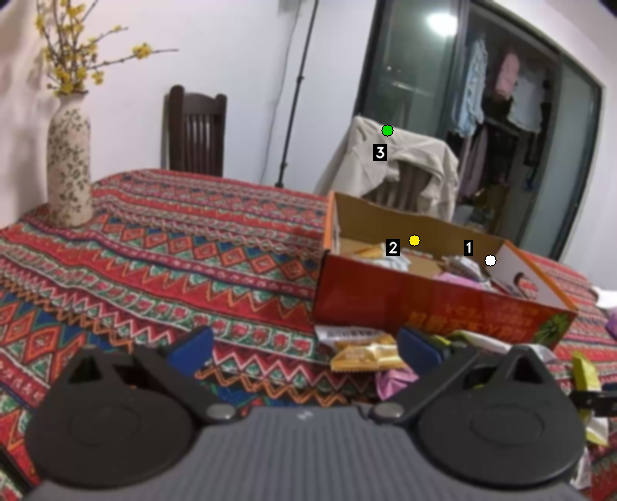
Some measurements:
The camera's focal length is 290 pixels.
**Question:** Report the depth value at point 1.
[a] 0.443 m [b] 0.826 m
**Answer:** [a] 0.443 m

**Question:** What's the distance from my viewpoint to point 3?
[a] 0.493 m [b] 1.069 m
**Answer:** [b] 1.069 m

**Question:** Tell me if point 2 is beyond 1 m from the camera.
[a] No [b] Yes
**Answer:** [a] No

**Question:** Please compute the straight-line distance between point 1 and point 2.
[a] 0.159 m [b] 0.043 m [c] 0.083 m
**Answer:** [a] 0.159 m

